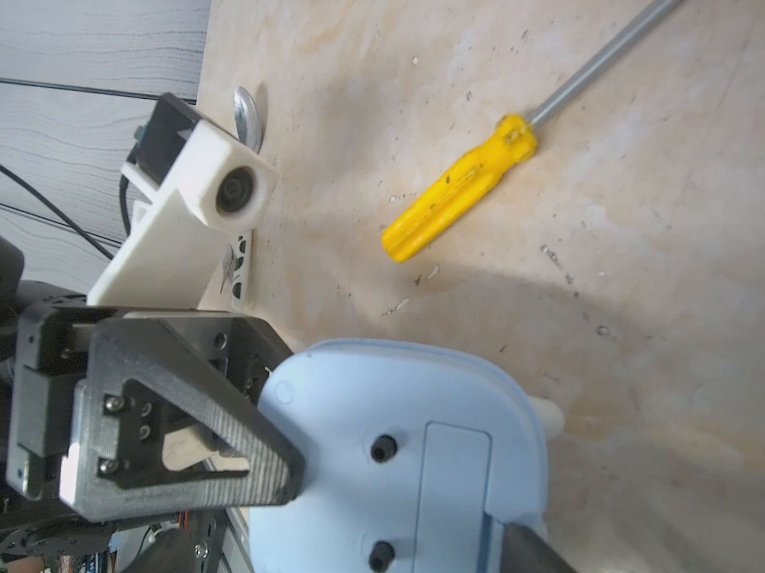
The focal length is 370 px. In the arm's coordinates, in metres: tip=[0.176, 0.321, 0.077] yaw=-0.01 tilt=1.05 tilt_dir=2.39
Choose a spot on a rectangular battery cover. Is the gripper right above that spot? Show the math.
Rectangular battery cover: at (452, 487)
Where the gripper would land: (384, 522)
Gap right in the picture ≈ 0.016 m
Gap up in the picture ≈ 0.010 m
Picture right, in the arm's axes = (cos(yaw), sin(yaw)) = (cos(-0.01), sin(-0.01)) = (1.000, -0.010)
Picture up, in the arm's axes = (-sin(yaw), cos(yaw)) = (0.010, 1.000)
Move = gap right × picture right + gap up × picture up = 0.016 × (1.000, -0.010) + 0.010 × (0.010, 1.000) = (0.016, 0.010) m
Goal = tip + move = (0.176, 0.321) + (0.016, 0.010) = (0.192, 0.331) m
Length of the move = √(0.016² + 0.010²) = 0.019 m
Lined up (within 0.02 m)? 0.019 < 0.02, so yes
